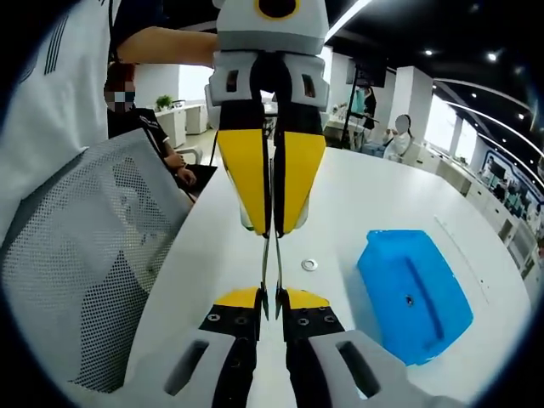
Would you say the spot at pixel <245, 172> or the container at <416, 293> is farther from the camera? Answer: The container at <416, 293>.
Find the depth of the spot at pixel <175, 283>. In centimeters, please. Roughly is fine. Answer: 17 centimeters.
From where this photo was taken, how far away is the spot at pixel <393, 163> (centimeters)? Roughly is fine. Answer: 69 centimeters.
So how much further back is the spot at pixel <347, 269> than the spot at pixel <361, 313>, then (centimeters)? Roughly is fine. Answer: 5 centimeters.
